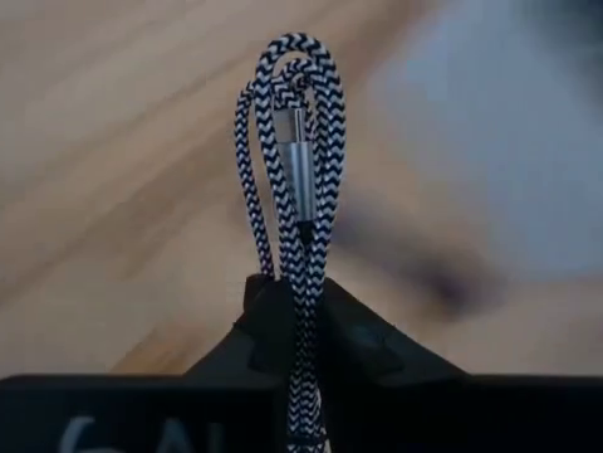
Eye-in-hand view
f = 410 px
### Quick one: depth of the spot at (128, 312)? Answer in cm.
14.8

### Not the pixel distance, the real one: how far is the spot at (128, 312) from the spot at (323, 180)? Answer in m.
0.098

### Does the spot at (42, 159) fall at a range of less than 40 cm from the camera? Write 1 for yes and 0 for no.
1

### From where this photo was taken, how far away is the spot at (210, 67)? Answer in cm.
20.8

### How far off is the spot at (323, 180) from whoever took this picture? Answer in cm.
9.3

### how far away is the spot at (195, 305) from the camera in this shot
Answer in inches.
6.4

